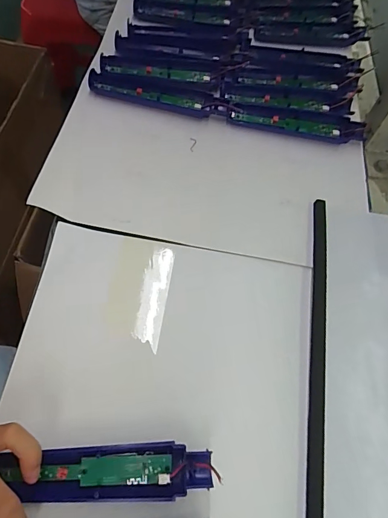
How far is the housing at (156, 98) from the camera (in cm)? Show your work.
Opposite edges: (88, 87), (226, 108)
Actual size ≈ 17.6 cm
Apparent size = √((226 − 88)² + (108 − 87)²) = 140 px
Focal length ≈ 380 px
Distance from the camera = focal length × actual size / apparent size = 380 × 17.6 / 140 = 47.8 cm
